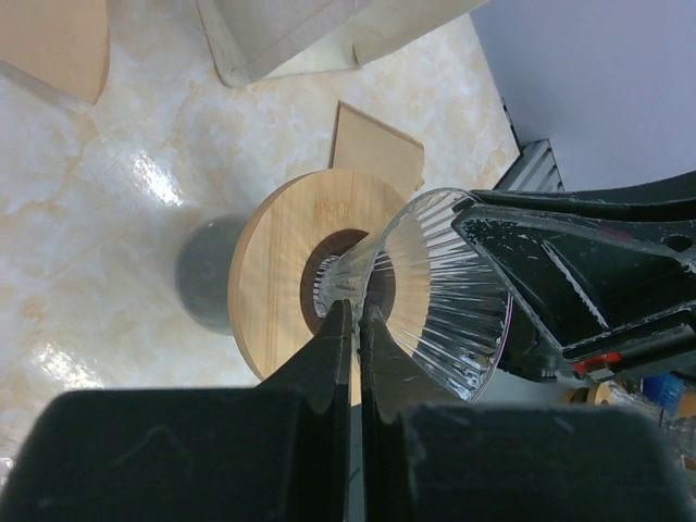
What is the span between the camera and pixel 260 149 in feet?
1.094

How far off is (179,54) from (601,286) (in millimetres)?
295

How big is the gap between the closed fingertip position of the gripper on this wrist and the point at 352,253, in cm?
5.1

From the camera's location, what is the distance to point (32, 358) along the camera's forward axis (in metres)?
0.247

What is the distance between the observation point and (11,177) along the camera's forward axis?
0.237 metres

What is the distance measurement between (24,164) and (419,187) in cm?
33.2

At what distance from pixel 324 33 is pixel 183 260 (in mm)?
177

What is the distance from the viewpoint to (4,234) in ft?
0.775

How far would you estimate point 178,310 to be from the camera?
299 millimetres

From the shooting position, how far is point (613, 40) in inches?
19.13

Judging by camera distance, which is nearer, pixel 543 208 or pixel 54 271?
pixel 543 208

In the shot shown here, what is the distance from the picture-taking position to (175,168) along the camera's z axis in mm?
293

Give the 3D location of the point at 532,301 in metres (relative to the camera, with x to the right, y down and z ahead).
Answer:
(0.081, 0.018, 0.192)

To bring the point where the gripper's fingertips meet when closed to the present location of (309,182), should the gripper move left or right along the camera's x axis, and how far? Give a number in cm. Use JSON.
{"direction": "left", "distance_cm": 2.1}

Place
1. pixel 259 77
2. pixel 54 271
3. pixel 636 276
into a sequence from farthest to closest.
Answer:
1. pixel 259 77
2. pixel 54 271
3. pixel 636 276

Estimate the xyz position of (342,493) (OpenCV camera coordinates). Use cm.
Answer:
(-0.2, 3.7, 6.8)

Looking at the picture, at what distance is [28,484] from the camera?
3.0cm

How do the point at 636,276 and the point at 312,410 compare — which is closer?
the point at 312,410

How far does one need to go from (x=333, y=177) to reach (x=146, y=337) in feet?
0.590

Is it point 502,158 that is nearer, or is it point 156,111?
point 156,111

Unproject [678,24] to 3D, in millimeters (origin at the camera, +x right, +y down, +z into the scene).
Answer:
(341, -249, 443)

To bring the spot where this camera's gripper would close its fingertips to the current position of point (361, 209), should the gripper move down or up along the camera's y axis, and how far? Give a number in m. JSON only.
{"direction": "up", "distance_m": 0.046}

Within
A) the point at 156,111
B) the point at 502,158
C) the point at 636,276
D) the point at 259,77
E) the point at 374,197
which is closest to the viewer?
the point at 636,276

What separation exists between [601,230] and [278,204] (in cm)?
13.2

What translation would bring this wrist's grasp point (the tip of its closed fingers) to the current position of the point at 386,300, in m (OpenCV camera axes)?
(0.016, 0.001, 0.073)

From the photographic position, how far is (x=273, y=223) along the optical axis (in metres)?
0.185

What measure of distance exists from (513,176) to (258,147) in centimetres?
37.6
